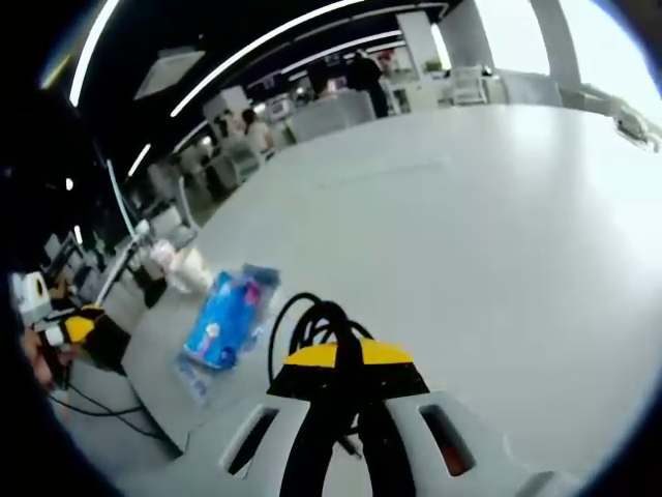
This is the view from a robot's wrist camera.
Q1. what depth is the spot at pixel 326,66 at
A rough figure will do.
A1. approximately 253 centimeters

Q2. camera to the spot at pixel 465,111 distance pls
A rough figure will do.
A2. approximately 65 centimeters

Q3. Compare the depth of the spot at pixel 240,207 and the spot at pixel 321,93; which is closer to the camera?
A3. the spot at pixel 240,207

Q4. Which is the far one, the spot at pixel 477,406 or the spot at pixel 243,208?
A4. the spot at pixel 243,208

